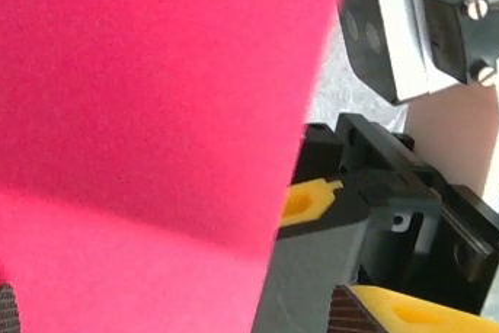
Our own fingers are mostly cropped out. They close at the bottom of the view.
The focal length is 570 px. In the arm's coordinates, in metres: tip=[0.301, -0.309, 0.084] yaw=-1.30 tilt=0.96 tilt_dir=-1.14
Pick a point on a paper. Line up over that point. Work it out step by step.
Paper: pixel (47, 66)
Spot straight below the gripper: (129, 296)
Error right in the picture ≈ -0.011 m
Error up in the picture ≈ 0.043 m
Picture right, in the arm's axes = (cos(yaw), sin(yaw)) = (cos(-1.30), sin(-1.30)) = (0.267, -0.964)
Picture up, in the arm's axes = (-sin(yaw), cos(yaw)) = (0.964, 0.267)
Move = error right * picture right + error up * picture up = -0.011 * (0.267, -0.964) + 0.043 * (0.964, 0.267) = (0.039, 0.022) m
New position = tip + move = (0.301, -0.309) + (0.039, 0.022) = (0.340, -0.287) m
Distance to move = sqrt(0.039^2 + 0.022^2) = 0.045 m
Already lined up (within 0.02 m)? 0.045 >= 0.02, so no
